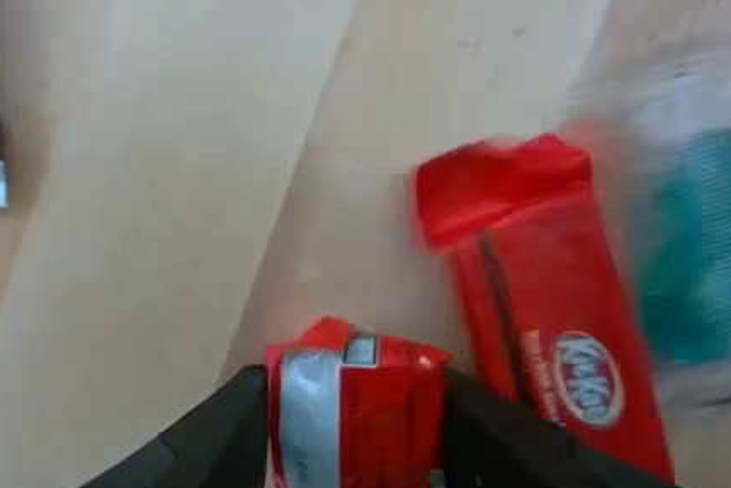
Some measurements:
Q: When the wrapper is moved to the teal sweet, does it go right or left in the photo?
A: right
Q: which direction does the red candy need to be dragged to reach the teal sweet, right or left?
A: right
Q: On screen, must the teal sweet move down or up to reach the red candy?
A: down
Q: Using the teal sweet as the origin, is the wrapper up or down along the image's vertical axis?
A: down
